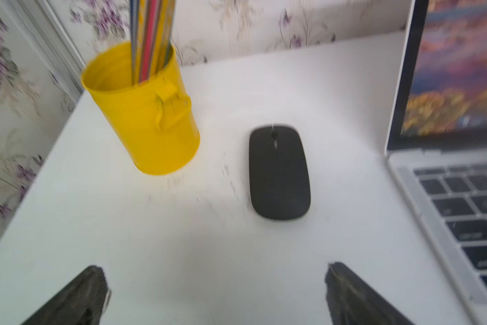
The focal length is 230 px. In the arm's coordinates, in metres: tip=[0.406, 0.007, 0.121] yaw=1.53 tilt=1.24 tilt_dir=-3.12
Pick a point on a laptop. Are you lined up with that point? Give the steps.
Laptop: at (467, 141)
Where the gripper would land if it went straight down: (242, 321)
Error right in the picture ≈ 0.224 m
Error up in the picture ≈ 0.123 m
Picture right, in the arm's axes = (cos(yaw), sin(yaw)) = (cos(1.53), sin(1.53)) = (0.041, 0.999)
Picture up, in the arm's axes = (-sin(yaw), cos(yaw)) = (-0.999, 0.041)
Move = error right × picture right + error up × picture up = 0.224 × (0.041, 0.999) + 0.123 × (-0.999, 0.041) = (-0.114, 0.229) m
Goal = tip + move = (0.406, 0.007) + (-0.114, 0.229) = (0.292, 0.236) m
Length of the move = √((-0.114)² + 0.229²) = 0.256 m
Lined up (within 0.02 m)? 0.256 ≥ 0.02, so no
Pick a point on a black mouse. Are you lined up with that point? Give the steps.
Black mouse: at (280, 193)
Where the gripper would land if it went straight down: (242, 321)
Error right in the picture ≈ 0.043 m
Error up in the picture ≈ 0.088 m
Picture right, in the arm's axes = (cos(yaw), sin(yaw)) = (cos(1.53), sin(1.53)) = (0.041, 0.999)
Picture up, in the arm's axes = (-sin(yaw), cos(yaw)) = (-0.999, 0.041)
Move = error right × picture right + error up × picture up = 0.043 × (0.041, 0.999) + 0.088 × (-0.999, 0.041) = (-0.086, 0.047) m
Goal = tip + move = (0.406, 0.007) + (-0.086, 0.047) = (0.320, 0.054) m
Length of the move = √((-0.086)² + 0.047²) = 0.098 m
Lined up (within 0.02 m)? 0.098 ≥ 0.02, so no
